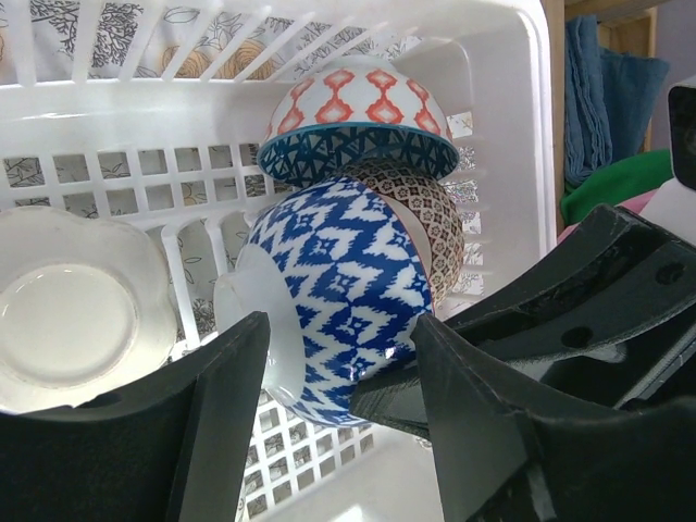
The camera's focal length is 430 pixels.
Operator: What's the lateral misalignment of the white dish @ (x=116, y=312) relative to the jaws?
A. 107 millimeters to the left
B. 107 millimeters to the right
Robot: A
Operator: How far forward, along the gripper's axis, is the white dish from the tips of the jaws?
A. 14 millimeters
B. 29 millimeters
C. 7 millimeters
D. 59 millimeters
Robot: B
